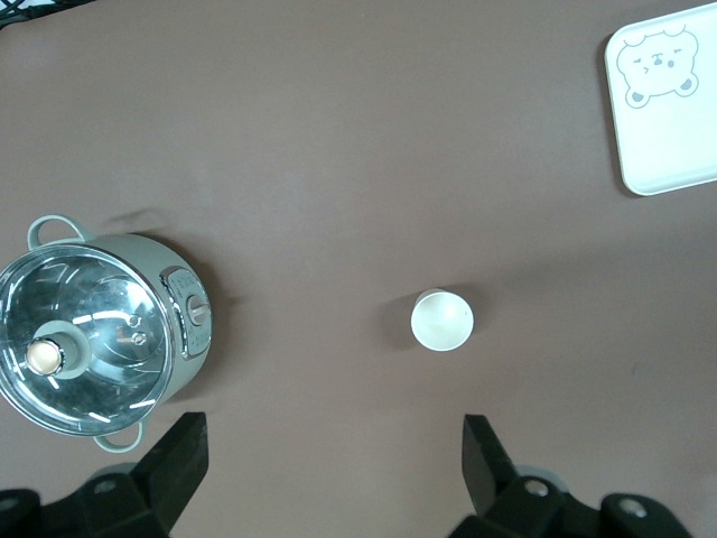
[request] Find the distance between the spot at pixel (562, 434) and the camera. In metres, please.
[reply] Roughly 0.648 metres
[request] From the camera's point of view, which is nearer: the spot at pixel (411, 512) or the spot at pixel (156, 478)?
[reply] The spot at pixel (156, 478)
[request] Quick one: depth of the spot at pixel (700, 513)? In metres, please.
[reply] Roughly 0.655 metres
